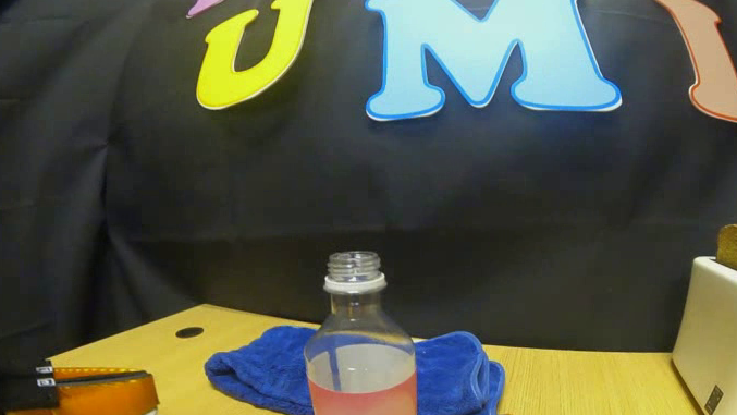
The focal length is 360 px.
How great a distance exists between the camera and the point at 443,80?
1.532ft

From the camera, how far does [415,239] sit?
0.491 m

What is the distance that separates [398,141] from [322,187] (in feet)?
0.493

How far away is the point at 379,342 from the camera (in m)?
0.157

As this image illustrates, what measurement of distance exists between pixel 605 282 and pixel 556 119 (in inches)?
9.90

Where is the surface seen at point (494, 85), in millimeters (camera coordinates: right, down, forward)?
(164, -198, 433)

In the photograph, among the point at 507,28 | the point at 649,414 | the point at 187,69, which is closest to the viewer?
the point at 649,414

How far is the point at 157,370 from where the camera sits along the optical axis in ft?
1.379

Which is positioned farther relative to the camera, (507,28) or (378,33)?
(378,33)

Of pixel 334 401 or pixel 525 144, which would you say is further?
pixel 525 144

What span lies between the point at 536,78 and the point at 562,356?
432 mm

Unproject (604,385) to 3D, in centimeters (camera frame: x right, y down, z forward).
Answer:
(27.1, 21.7, 28.1)

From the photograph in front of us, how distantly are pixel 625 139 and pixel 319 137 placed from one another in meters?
0.452

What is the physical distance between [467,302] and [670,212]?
322 mm

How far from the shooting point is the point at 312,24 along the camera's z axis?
585mm

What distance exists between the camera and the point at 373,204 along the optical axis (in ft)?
1.707

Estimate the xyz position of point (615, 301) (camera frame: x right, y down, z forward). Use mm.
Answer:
(324, 124, 359)

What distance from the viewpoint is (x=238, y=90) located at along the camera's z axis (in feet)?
2.146

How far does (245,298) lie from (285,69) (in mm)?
514

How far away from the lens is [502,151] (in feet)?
1.417

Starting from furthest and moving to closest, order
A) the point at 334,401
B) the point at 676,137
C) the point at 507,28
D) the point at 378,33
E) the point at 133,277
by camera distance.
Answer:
the point at 133,277, the point at 378,33, the point at 507,28, the point at 676,137, the point at 334,401

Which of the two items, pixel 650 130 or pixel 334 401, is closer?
pixel 334 401

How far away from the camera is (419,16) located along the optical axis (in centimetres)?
48.6
